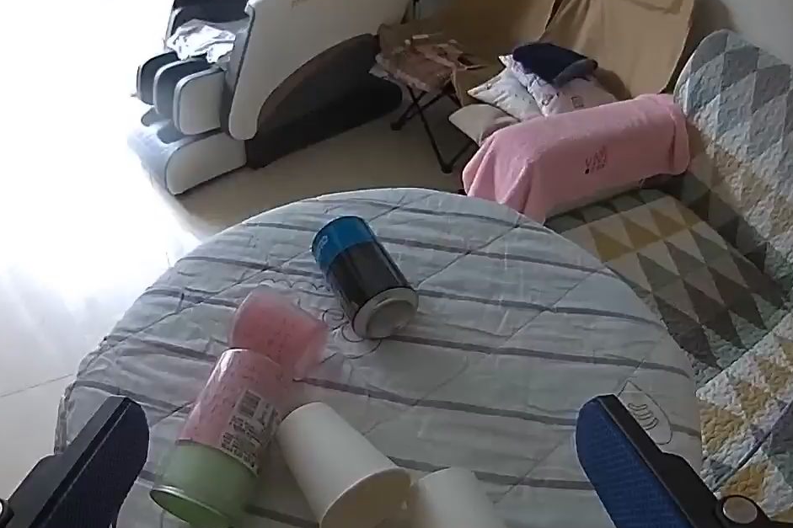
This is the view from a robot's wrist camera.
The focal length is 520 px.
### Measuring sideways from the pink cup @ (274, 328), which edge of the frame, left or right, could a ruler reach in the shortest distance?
Left.

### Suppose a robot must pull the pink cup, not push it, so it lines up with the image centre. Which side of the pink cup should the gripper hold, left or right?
Right.

